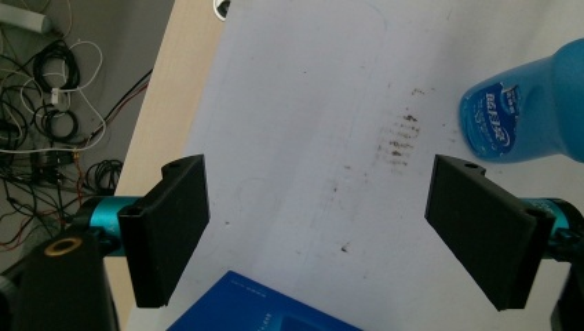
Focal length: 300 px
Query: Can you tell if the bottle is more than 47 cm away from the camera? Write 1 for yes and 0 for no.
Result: 0
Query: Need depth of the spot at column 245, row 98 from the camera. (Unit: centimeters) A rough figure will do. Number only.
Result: 39
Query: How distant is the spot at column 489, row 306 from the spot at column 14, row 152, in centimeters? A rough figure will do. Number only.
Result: 161
